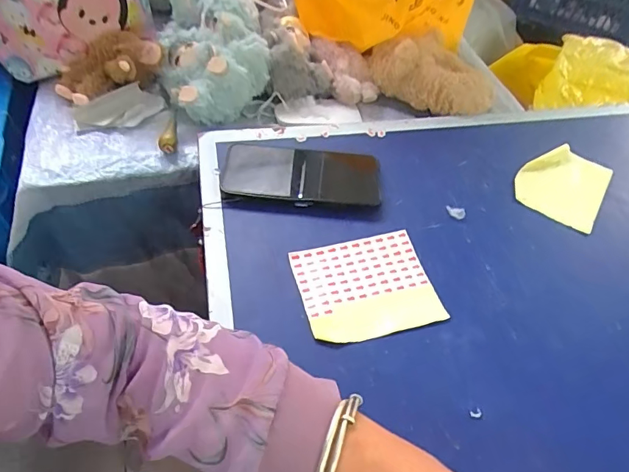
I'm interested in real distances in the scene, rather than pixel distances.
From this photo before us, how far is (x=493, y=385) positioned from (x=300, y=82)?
1.419 ft

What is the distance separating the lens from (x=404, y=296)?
41.6cm

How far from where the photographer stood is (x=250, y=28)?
56.7 centimetres

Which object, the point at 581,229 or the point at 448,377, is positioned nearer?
the point at 448,377

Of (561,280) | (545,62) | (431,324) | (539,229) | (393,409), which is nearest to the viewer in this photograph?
(393,409)

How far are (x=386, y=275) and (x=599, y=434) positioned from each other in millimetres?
211

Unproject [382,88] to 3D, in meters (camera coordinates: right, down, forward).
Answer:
(0.092, -0.200, 0.618)

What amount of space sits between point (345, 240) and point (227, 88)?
244mm

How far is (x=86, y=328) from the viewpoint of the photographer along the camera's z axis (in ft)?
0.90

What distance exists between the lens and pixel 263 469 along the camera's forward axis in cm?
27.9

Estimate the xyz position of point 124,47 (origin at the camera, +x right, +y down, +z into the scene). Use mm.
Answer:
(-233, -231, 560)

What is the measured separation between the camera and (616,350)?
1.330 feet

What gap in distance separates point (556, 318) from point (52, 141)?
21.87 inches

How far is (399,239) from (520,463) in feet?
0.69

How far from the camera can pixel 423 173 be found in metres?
0.51

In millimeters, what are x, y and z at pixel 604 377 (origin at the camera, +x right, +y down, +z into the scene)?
(249, 121, 392)

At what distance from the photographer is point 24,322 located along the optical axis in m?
0.25

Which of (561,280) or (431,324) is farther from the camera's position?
(561,280)

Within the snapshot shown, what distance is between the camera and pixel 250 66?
55.4 centimetres

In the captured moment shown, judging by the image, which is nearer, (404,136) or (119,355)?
(119,355)

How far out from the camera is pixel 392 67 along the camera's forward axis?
60.6cm

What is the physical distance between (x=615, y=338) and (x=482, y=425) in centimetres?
16.4

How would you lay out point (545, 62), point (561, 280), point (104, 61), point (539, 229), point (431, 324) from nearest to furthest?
point (431, 324) < point (561, 280) < point (539, 229) < point (104, 61) < point (545, 62)
